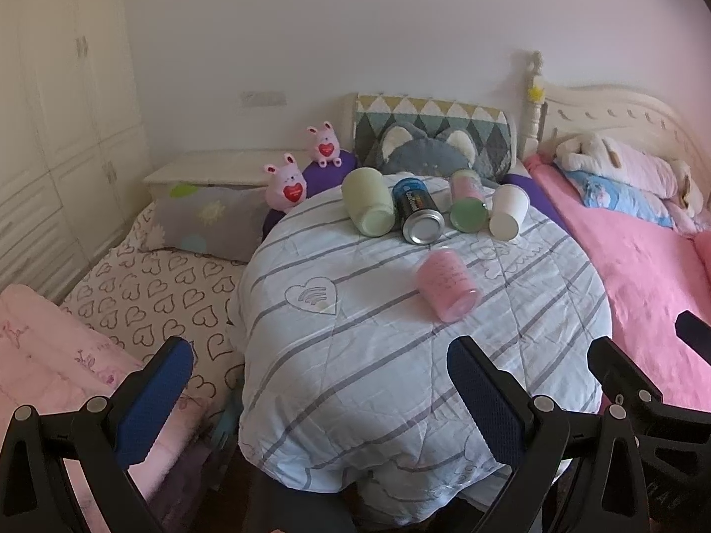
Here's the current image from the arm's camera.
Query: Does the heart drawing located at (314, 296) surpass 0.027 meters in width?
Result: yes
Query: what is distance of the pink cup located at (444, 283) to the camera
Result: about 0.314 meters
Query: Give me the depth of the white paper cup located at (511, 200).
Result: about 0.431 meters
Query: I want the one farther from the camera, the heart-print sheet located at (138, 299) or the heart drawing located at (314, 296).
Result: the heart-print sheet
